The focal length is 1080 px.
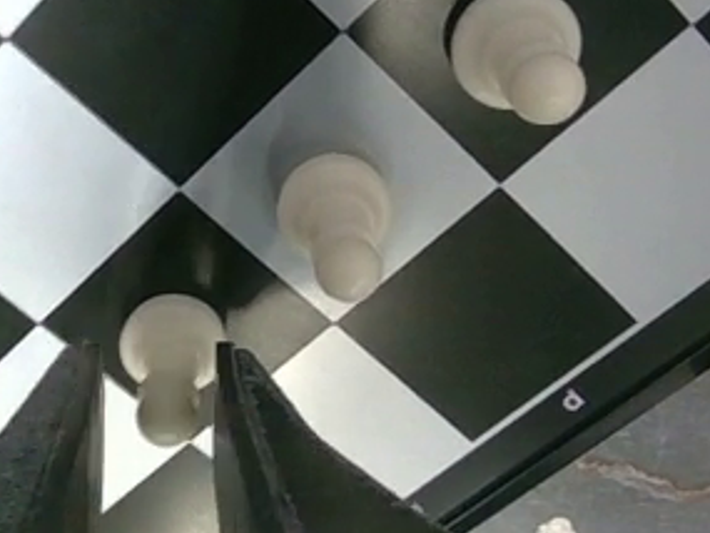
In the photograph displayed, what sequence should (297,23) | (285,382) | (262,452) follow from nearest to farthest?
(262,452) → (297,23) → (285,382)

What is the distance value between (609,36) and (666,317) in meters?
0.045

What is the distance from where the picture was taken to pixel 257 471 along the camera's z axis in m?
0.107

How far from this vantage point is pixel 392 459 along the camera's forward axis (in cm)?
17.6

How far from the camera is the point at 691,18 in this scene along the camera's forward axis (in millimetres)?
145

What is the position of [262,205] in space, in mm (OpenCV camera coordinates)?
(-13, -9, 152)

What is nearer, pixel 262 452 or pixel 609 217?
pixel 262 452

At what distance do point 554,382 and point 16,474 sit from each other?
0.095 metres

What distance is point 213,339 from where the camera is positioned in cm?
15.7

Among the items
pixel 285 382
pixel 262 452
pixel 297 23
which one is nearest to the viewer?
pixel 262 452

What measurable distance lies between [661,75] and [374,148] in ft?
0.125

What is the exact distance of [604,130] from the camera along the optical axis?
0.497 feet

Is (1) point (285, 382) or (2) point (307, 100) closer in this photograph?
(2) point (307, 100)

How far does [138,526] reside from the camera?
0.588 feet

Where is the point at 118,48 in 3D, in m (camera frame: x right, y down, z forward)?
(-0.031, -0.029, 0.139)

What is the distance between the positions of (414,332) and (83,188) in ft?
0.177

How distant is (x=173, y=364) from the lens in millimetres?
152

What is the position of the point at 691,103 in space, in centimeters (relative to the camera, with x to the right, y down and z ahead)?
(4.4, -2.2, 15.1)

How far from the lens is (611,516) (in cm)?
20.7

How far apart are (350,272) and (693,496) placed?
0.104 metres

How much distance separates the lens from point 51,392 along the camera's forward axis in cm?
12.6

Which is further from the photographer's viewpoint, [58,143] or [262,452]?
[58,143]

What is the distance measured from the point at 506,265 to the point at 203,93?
0.051 meters
